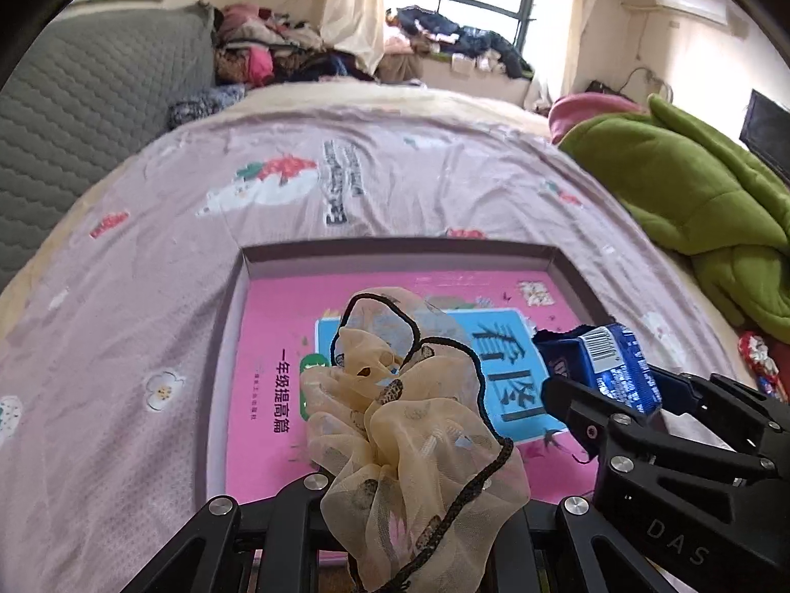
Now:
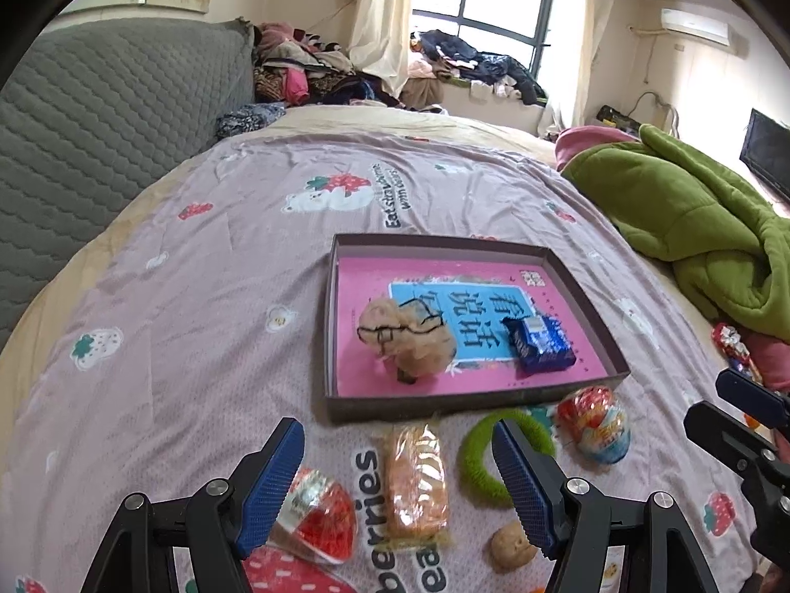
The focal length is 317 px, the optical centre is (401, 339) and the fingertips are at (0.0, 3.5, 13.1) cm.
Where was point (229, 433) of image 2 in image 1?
[113, 566]
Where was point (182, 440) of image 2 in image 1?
[77, 560]
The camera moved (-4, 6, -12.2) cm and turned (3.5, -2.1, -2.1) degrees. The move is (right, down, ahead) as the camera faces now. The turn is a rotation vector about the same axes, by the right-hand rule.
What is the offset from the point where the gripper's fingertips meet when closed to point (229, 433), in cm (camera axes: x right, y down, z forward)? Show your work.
Match in image 1: (113, 566)
Lens distortion: too large to triangulate
Depth by eye ≈ 21.2 cm
Right of the camera ≈ -13.3 cm
Down from the camera ≈ 7.3 cm
From the fingertips = (right, down, depth) - fingertips = (-13.3, 7.3, 21.2) - (0.0, 3.5, 13.1) = (-13.3, 3.8, 8.1) cm
Between the fingers? no
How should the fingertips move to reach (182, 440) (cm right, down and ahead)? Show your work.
Match in image 1: (77, 560)
Lens distortion: too large to triangulate
Depth by eye ≈ 19.8 cm
Right of the camera ≈ -17.4 cm
Down from the camera ≈ 8.0 cm
From the fingertips = (right, down, depth) - fingertips = (-17.4, 8.0, 19.8) - (0.0, 3.5, 13.1) = (-17.4, 4.5, 6.7) cm
Between the fingers? no
